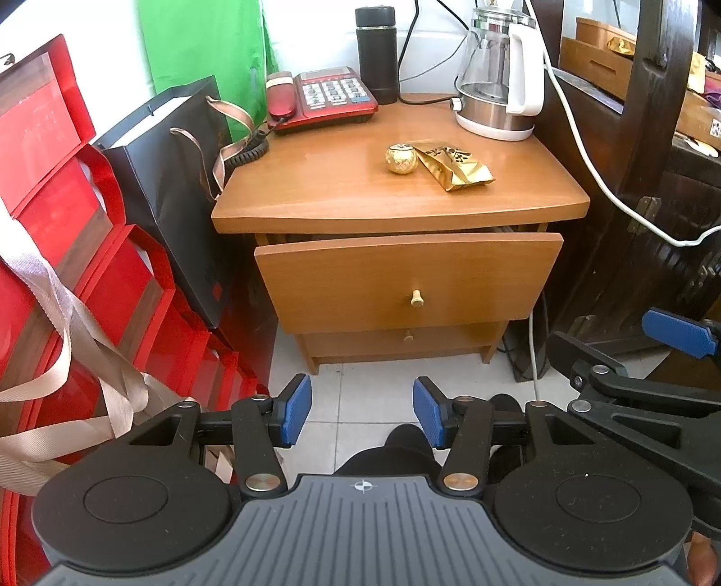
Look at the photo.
The matte black flask at (376,54) and the foil-wrapped gold ball at (401,158): which of them is farther from the lens?
A) the foil-wrapped gold ball
B) the matte black flask
Answer:
B) the matte black flask
is the red telephone at (322,97) closer than 690 millimetres to the camera
A) Yes
B) No
Answer:
A) Yes
Is it the pale tiled floor at (360,405) or the tabletop at (324,189) that's closer to the camera?
A) the tabletop
B) the pale tiled floor
Answer:
A) the tabletop
Give me the range from the camera to the crinkled gold tea packet at (455,166).
A) 807 millimetres
B) 231 millimetres
C) 351 millimetres
D) 532 millimetres
Answer:
C) 351 millimetres
Tell me how far it is between the tabletop at (324,189) and the red telephone at (322,97).
A) 149 millimetres
B) 233 millimetres
Answer:
B) 233 millimetres
nearer the camera? the dark paper bag at (180,180) or the spot at (612,288)
A) the dark paper bag at (180,180)
B) the spot at (612,288)
Answer:
A) the dark paper bag at (180,180)
Estimate the distance between the camera and the spot at (214,343).
A) 479 millimetres
B) 224 millimetres
Answer:
A) 479 millimetres
